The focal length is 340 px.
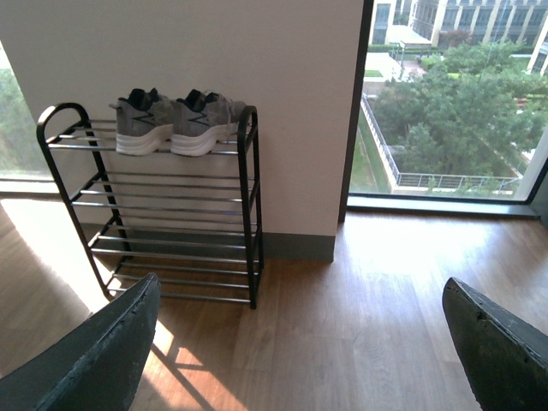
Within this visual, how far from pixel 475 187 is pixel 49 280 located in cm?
161.9

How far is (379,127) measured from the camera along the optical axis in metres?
1.27

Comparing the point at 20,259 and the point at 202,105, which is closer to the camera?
the point at 202,105

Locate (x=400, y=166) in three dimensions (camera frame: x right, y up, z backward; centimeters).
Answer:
(50.1, 17.1, -135.3)

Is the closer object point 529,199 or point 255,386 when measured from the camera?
point 255,386

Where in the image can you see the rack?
(163, 215)

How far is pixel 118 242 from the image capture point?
108.8cm

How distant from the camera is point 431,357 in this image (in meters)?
0.88

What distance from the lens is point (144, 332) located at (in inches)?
3.49

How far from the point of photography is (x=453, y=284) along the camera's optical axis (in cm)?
9.5

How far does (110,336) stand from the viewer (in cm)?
7.4

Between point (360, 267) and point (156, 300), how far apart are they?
1130 millimetres

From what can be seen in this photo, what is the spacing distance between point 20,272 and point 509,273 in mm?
1660

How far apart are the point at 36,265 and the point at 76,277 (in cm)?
18.4

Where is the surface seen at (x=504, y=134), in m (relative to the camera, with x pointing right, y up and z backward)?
(0.844, 0.277, -1.237)

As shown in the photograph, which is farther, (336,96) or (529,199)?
(529,199)

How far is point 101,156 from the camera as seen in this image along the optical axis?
36.20 inches

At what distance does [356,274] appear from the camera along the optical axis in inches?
44.78
